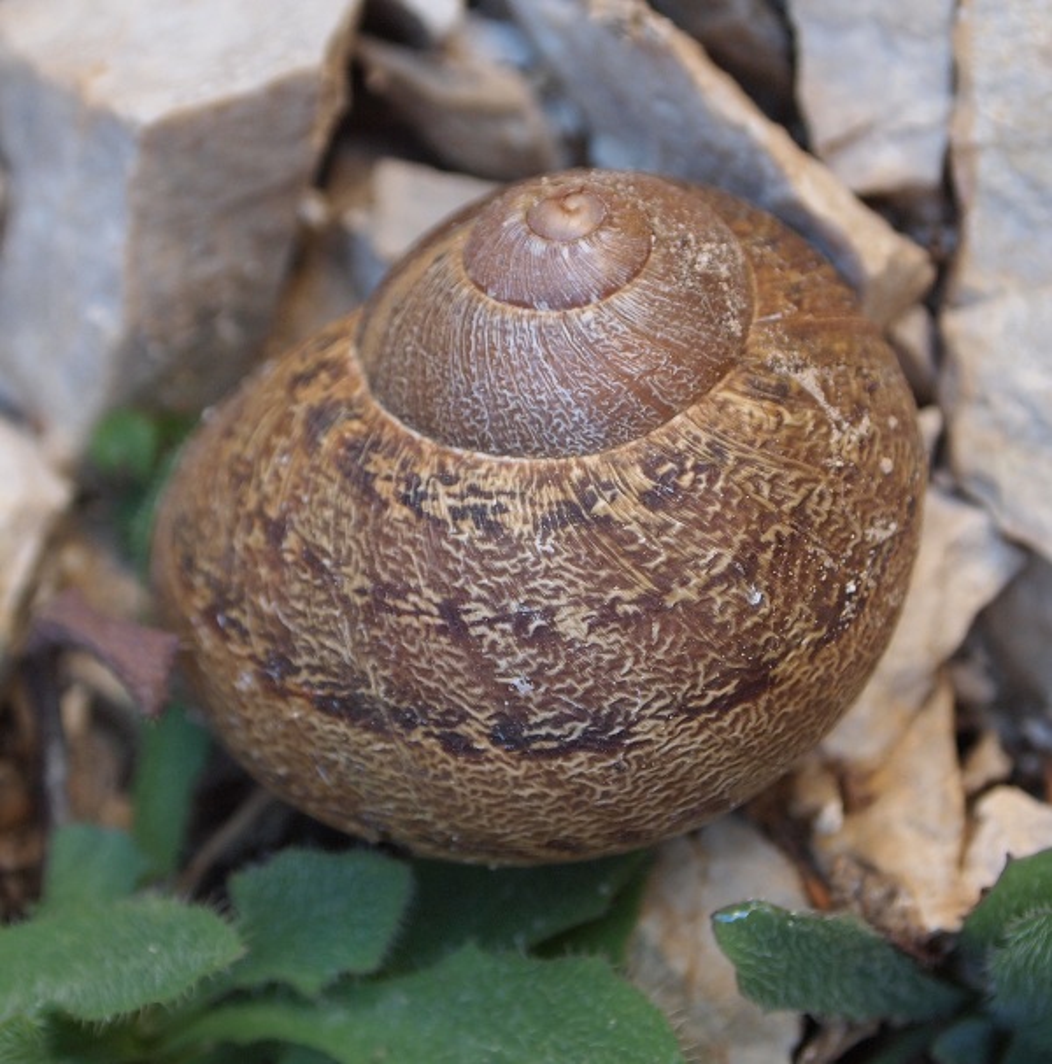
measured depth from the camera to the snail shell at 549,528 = 70 millimetres.
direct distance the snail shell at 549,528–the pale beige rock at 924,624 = 24 millimetres.
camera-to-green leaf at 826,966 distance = 76 millimetres.
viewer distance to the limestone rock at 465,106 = 95 millimetres.
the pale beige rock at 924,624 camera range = 86 millimetres.
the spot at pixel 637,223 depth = 72 millimetres.
